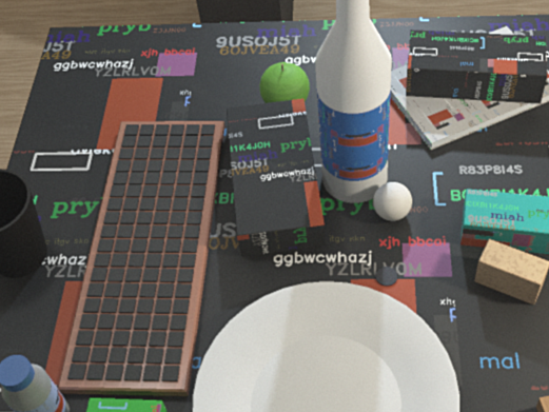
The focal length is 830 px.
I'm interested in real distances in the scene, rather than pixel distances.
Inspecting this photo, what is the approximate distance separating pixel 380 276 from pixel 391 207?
7.7 cm

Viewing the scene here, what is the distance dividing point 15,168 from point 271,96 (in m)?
0.326

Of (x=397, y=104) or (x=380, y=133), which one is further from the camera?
(x=397, y=104)

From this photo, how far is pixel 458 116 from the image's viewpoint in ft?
3.302

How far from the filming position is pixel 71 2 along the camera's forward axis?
7.959ft

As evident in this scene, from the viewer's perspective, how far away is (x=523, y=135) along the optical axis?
0.996m

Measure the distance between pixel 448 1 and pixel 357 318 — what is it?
1643 mm

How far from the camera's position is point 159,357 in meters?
0.841

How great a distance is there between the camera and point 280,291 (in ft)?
2.852

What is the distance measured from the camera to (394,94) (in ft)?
3.403

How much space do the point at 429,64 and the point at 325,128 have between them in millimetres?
195

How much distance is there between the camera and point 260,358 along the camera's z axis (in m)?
0.842

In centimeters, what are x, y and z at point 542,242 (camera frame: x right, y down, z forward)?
(28.4, 3.9, 87.9)

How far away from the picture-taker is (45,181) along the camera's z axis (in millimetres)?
1015

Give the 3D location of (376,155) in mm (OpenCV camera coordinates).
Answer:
(111, -55, 901)
